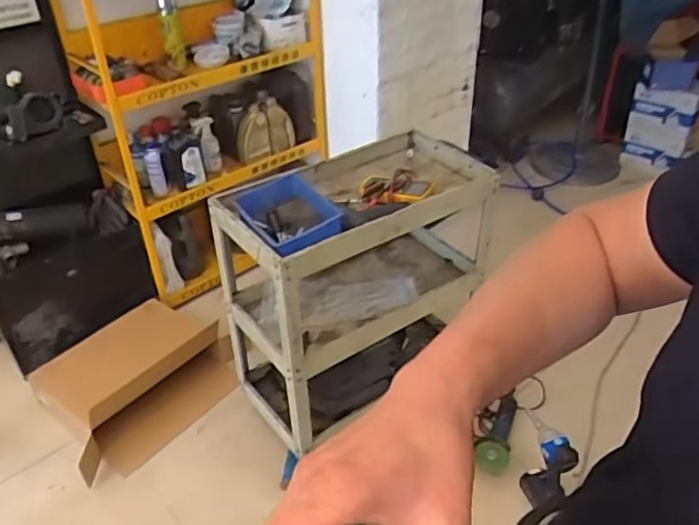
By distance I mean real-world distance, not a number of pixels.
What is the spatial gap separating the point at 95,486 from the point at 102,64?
120.7cm

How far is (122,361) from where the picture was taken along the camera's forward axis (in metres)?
2.07

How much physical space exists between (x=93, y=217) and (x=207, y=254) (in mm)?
550

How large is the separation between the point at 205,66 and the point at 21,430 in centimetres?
137.3

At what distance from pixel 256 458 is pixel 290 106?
4.714ft

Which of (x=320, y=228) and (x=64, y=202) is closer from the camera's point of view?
(x=320, y=228)

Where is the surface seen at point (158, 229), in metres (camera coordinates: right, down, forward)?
(-0.688, -0.119, 2.209)

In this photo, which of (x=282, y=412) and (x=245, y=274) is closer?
(x=282, y=412)

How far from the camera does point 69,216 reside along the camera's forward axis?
6.714 feet

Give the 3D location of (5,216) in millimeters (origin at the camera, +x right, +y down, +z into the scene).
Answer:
(-1085, -147, 1928)

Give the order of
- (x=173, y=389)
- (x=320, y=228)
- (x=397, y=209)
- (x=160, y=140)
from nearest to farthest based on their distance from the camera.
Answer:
1. (x=320, y=228)
2. (x=397, y=209)
3. (x=173, y=389)
4. (x=160, y=140)

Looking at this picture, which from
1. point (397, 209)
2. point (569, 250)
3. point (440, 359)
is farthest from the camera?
point (397, 209)

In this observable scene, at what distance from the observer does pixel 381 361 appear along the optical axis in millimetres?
1803

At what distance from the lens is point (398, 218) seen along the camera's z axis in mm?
1435

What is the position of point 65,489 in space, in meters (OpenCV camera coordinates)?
(-0.797, 0.637, 1.713)

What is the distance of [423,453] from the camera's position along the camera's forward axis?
29.3 centimetres

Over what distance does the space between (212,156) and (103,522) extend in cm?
129.9

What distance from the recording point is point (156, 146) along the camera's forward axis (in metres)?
2.17

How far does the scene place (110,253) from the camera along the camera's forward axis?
6.813ft

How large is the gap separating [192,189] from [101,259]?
0.40 m

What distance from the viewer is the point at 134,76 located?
1989 mm

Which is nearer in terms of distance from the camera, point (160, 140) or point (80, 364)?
point (80, 364)

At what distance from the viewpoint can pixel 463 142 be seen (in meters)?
2.81
